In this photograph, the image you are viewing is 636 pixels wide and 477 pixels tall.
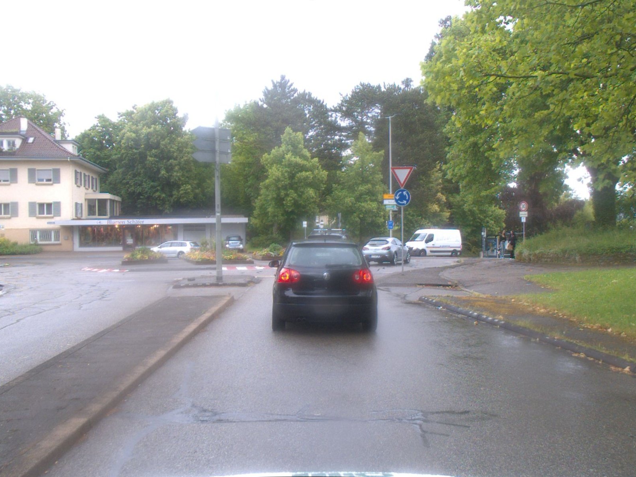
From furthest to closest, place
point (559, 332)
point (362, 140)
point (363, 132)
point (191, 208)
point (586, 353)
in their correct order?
point (191, 208)
point (363, 132)
point (362, 140)
point (559, 332)
point (586, 353)

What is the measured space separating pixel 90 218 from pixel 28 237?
7.79 m

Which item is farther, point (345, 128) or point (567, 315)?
point (345, 128)

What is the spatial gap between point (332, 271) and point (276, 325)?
186 centimetres

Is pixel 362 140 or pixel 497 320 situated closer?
pixel 497 320

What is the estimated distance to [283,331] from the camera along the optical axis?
10.1 metres

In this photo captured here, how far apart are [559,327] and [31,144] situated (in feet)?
215

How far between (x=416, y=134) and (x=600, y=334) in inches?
2349

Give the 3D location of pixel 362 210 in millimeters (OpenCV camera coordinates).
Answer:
(4137, -2542, 60016)

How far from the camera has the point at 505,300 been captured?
47.2 ft

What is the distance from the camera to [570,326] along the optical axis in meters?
10.3

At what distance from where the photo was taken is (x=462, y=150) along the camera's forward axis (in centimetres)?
3042

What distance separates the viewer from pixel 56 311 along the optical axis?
1411 centimetres

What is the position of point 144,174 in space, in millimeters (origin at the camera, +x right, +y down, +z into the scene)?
(-21124, -7398, 77732)

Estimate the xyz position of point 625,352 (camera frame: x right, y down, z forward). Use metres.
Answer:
(3.92, 1.39, 8.25)

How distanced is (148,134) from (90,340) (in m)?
72.0

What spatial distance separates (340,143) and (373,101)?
6356mm

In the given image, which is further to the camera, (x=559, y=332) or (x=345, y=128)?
(x=345, y=128)

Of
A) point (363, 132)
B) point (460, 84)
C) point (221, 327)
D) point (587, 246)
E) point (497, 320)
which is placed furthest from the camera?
point (363, 132)

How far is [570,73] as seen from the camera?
39.5ft

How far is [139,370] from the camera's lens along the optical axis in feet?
22.2

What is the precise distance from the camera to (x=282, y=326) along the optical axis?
10194 millimetres

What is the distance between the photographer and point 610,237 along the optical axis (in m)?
26.5
